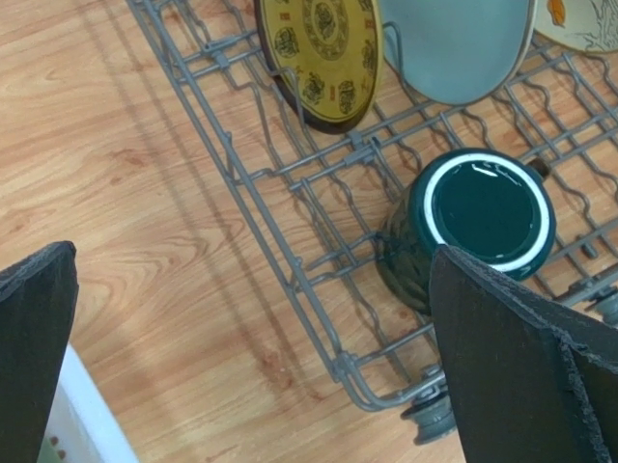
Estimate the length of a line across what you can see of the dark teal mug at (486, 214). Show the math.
True span ~ 10.8 cm
Opposite edges: (377, 255), (546, 193)
Span in pixels = sqrt((546 - 377)**2 + (255 - 193)**2) = 180 px
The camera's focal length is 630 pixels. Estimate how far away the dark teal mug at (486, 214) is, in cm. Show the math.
Distance = focal length * true span / span in pixels = 630 * 10.8 / 180 = 37.8 cm
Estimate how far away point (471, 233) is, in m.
0.344
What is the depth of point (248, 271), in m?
0.428
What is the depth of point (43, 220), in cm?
44.3
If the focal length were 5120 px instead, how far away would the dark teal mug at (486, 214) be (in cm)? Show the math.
Distance = focal length * true span / span in pixels = 5120 * 10.8 / 180 = 307.2 cm
